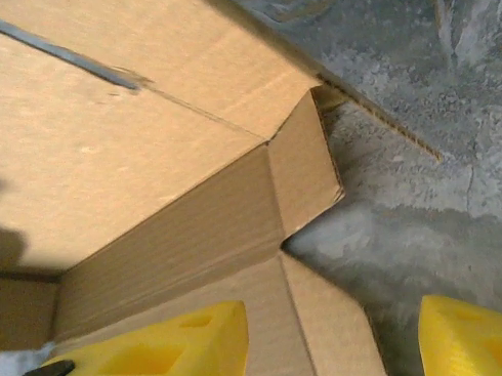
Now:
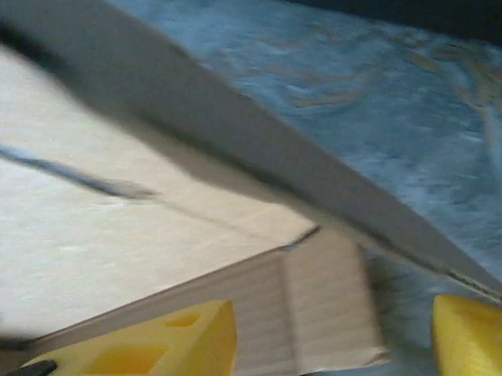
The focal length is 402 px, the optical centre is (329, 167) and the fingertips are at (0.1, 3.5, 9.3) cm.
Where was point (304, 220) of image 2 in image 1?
[279, 111]
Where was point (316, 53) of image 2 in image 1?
out of view
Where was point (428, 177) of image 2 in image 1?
[390, 64]
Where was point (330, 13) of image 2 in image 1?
out of view
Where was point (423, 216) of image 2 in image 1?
[387, 98]
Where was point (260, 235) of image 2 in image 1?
[244, 127]
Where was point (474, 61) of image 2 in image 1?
out of view
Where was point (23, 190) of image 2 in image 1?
[40, 81]
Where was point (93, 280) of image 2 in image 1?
[109, 189]
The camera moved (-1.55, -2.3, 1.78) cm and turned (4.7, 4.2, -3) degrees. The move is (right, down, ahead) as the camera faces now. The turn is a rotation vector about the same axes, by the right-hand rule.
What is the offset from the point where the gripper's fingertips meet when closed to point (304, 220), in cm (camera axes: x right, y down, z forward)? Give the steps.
In image 1: (279, 111)
Lens distortion: small
Without the rotation = (279, 111) rotated by (-4.7, -4.2, 3) degrees = (251, 141)
Disparity in y = 141 - 220 = -79 px
Pixels from centre = 141 - 167 = -26 px
Depth = (focal length · move down - pixels from centre · move ahead) / disparity = (402 · (-2.3) - (-26) · 1.78) / (-79) = (-924.6 - (-46.28)) / (-79) = -878.32 / (-79) = 11.1 cm
Right of the camera = (x - centre x) · depth / focal length = (304 - 329) · 11.1 / 402 = -0.7 cm
Down from the camera = (y - centre y) · depth / focal length = (220 - 167) · 11.1 / 402 = 1.5 cm
Offset = (right, down, depth) - fingertips = (-0.7, 1.5, 11.1) - (0.1, 3.5, 9.3) = (-0.8, -2.0, 1.8) cm
Would the fingertips close on that exact spot? no
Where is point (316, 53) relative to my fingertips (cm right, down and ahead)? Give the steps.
In image 1: out of view, so can't triangulate
Depth by eye ≈ 13.3 cm
Right of the camera = (x - centre x) · depth / focal length = (316 - 329) · 13.3 / 402 = -0.4 cm
Down from the camera = (y - centre y) · depth / focal length = (53 - 167) · 13.3 / 402 = -3.8 cm
Offset = (right, down, depth) - fingertips = (-0.4, -3.8, 13.3) - (0.1, 3.5, 9.3) = (-0.5, -7.3, 4.0) cm
Would the fingertips close on that exact spot? no
